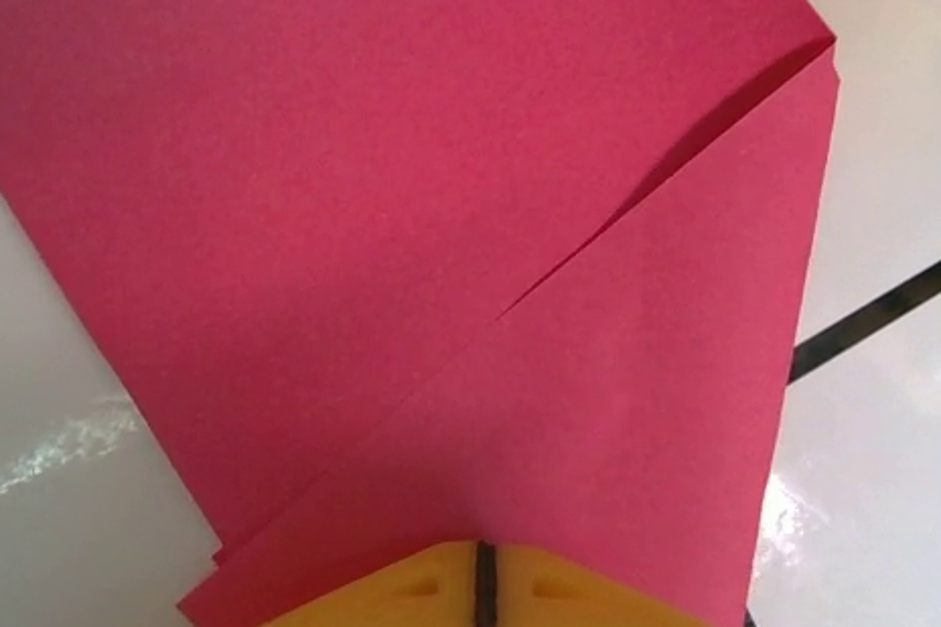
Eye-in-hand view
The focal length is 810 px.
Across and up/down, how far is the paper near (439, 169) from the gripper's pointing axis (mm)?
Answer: left 6, up 43
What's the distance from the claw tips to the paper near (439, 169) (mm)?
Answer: 50
